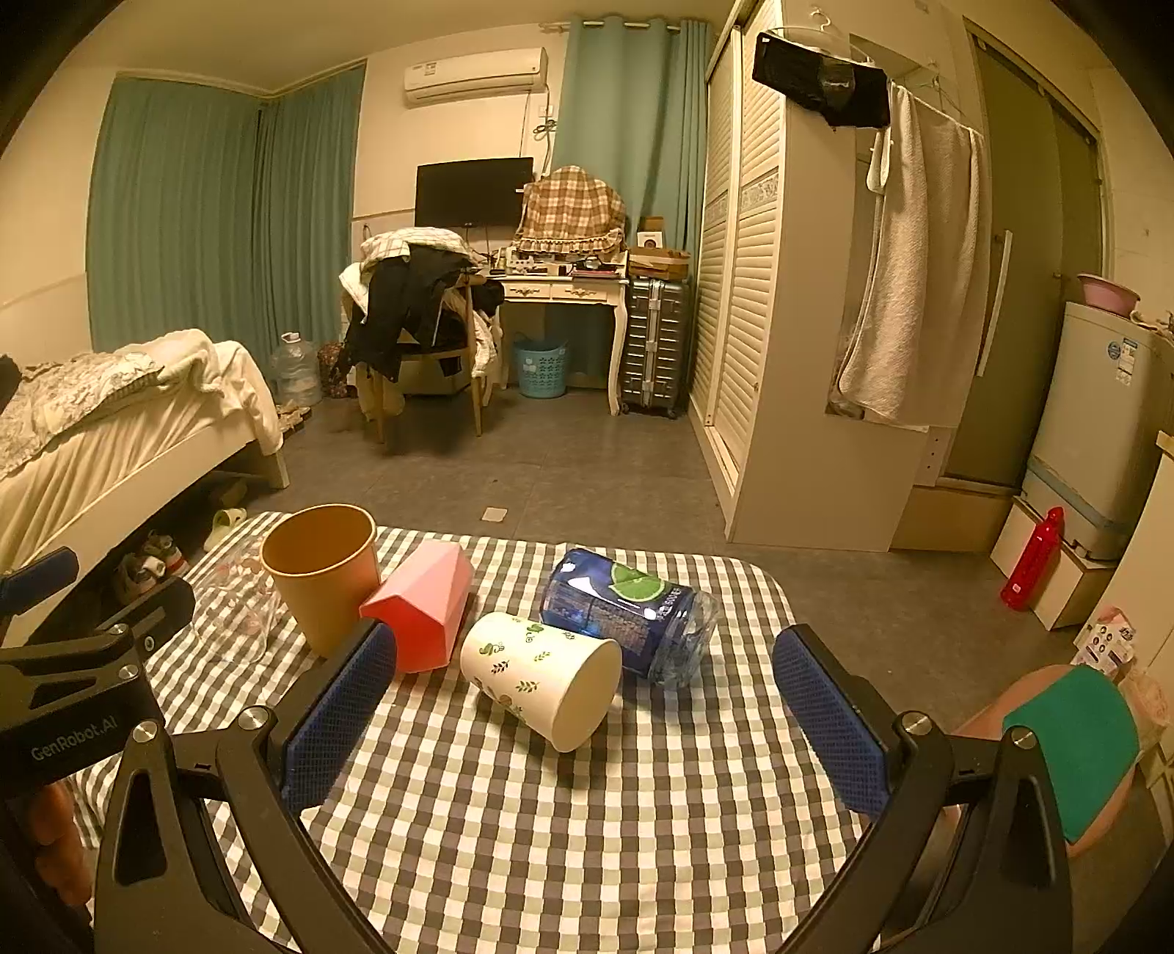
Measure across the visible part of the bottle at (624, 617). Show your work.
True size ≈ 10.9 cm
Edges: (545, 589), (704, 646)
Size in pixels = √((704 − 545)² + (646 − 589)²) = 169 px
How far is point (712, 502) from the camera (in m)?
1.56
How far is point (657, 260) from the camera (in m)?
1.98
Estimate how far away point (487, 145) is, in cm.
204.9
